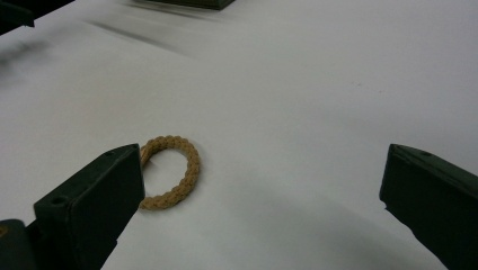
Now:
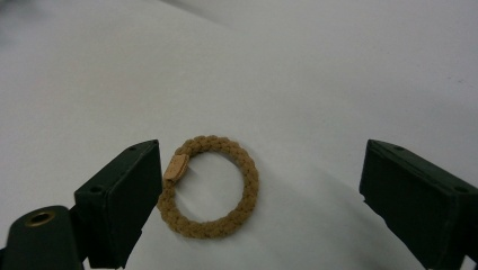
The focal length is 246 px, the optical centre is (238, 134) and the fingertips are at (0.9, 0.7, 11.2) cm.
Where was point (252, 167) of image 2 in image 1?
[195, 155]
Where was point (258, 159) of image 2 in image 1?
[203, 150]
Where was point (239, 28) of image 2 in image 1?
[202, 59]
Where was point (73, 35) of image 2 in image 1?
[73, 72]
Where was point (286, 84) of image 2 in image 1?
[233, 97]
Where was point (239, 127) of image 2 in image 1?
[192, 130]
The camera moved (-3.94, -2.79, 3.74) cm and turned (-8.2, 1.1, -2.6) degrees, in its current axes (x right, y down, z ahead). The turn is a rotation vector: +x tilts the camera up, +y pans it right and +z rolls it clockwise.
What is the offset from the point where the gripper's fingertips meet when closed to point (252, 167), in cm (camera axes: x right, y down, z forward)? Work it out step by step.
In image 1: (195, 155)
Lens distortion: small
Without the rotation = (195, 155) rotated by (8.2, -1.1, 2.6) degrees = (190, 118)
Disparity in x = 190 − 252 = -62 px
Pixels from centre = 190 − 238 = -48 px
Depth = (focal length × move right − pixels from centre × move ahead) / disparity = (246 × (-3.94) − (-48) × 3.74) / (-62) = (-969.24 − (-179.52)) / (-62) = -789.72 / (-62) = 12.7 cm
Right of the camera = (x − centre x) × depth / focal length = (252 − 238) × 12.7 / 246 = 0.7 cm
Down from the camera = (y − centre y) × depth / focal length = (167 − 134) × 12.7 / 246 = 1.7 cm
Offset = (right, down, depth) − fingertips = (0.7, 1.7, 12.7) − (0.9, 0.7, 11.2) = (-0.2, 1.0, 1.5) cm
Is that point where the fingertips would close? maybe
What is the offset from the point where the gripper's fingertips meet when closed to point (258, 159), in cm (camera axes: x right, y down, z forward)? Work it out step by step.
In image 1: (203, 150)
Lens distortion: small
Without the rotation = (203, 150) rotated by (8.2, -1.1, 2.6) degrees = (198, 113)
Disparity in x = 198 − 258 = -60 px
Pixels from centre = 198 − 238 = -40 px
Depth = (focal length × move right − pixels from centre × move ahead) / disparity = (246 × (-3.94) − (-40) × 3.74) / (-60) = (-969.24 − (-149.6)) / (-60) = -819.64 / (-60) = 13.7 cm
Right of the camera = (x − centre x) × depth / focal length = (258 − 238) × 13.7 / 246 = 1.1 cm
Down from the camera = (y − centre y) × depth / focal length = (159 − 134) × 13.7 / 246 = 1.4 cm
Offset = (right, down, depth) − fingertips = (1.1, 1.4, 13.7) − (0.9, 0.7, 11.2) = (0.2, 0.7, 2.5) cm
Is that point where the fingertips would close? no
